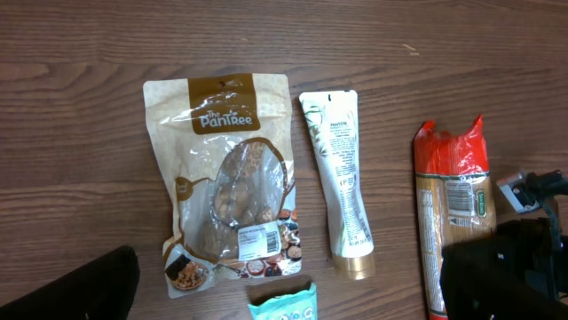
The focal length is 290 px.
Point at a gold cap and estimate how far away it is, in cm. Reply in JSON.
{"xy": [353, 268], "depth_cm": 31.1}
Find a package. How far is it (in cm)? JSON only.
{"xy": [219, 118], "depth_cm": 29.6}
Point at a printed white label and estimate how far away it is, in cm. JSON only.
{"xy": [259, 236], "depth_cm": 31.5}
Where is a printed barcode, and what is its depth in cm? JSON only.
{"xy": [458, 189], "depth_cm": 32.7}
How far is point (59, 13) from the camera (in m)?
0.29
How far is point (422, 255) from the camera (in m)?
0.37
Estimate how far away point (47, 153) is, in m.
0.29
